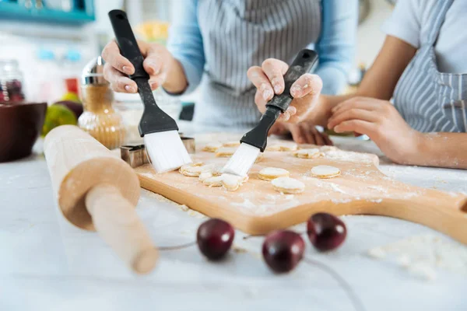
I'd like to know the width of the wooden rolling pin at column 98, row 193. In cm, please. Answer: 7.1cm
What is the length of the pastry brush at column 152, row 114 at its widest or tallest, whichever is longer? In cm, please. Answer: 20.0cm
the depth at the pastry brush at column 152, row 114? In cm, please. Answer: 59.9cm
how big is the pepper grinder at column 100, row 107 lengthwise
In cm, please. Answer: 13.2cm
Which is nearer to the camera, would you say: the pepper grinder at column 100, row 107 or the wooden rolling pin at column 98, row 193? Answer: The wooden rolling pin
